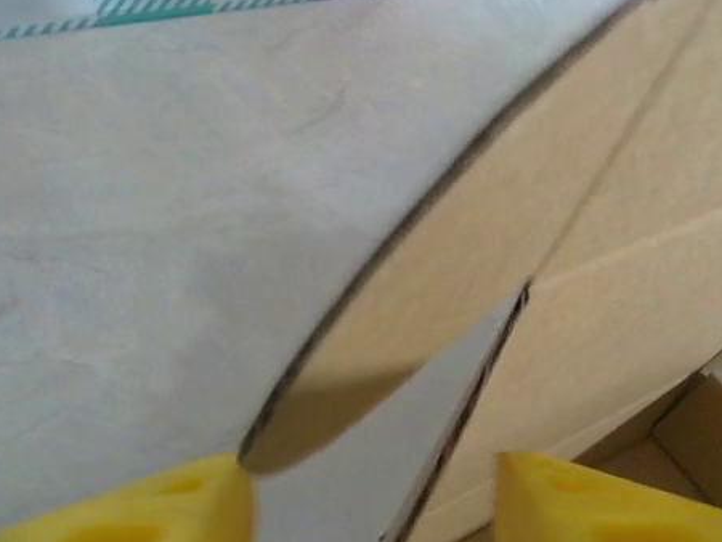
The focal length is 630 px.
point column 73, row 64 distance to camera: 43 cm
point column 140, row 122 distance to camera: 40 cm
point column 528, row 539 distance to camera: 8 cm
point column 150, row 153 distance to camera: 38 cm
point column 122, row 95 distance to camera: 41 cm
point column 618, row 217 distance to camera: 9 cm
